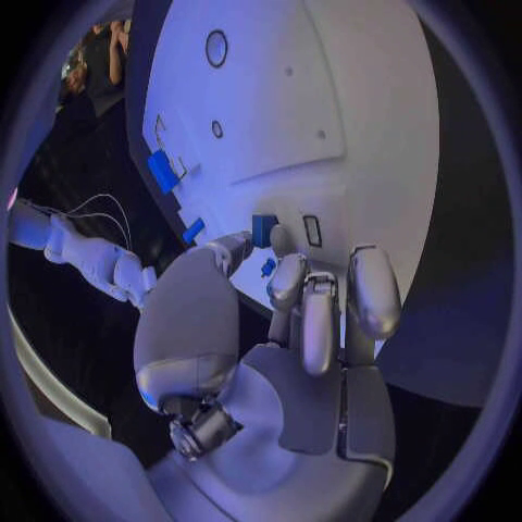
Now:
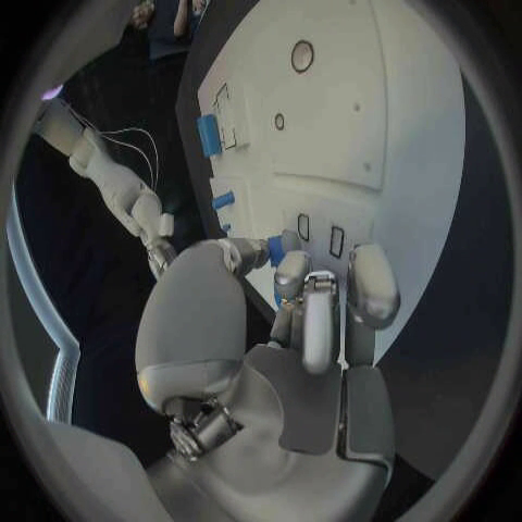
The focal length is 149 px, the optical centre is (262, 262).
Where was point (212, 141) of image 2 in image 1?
[168, 176]
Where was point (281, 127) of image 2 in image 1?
[220, 135]
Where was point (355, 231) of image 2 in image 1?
[328, 213]
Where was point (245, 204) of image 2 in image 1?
[215, 224]
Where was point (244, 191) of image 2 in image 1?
[210, 213]
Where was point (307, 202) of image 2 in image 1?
[271, 200]
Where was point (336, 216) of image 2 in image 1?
[305, 204]
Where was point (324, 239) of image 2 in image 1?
[300, 232]
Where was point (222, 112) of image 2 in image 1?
[165, 144]
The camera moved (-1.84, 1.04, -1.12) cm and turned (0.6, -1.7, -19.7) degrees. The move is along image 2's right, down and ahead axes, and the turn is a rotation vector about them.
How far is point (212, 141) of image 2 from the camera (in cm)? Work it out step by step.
Same point in image 1: (168, 176)
Lens distortion: too large to triangulate
Depth ≈ 22.2 cm
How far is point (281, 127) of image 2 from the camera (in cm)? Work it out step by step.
Same point in image 1: (220, 135)
Lens distortion: too large to triangulate
Depth ≈ 11.7 cm
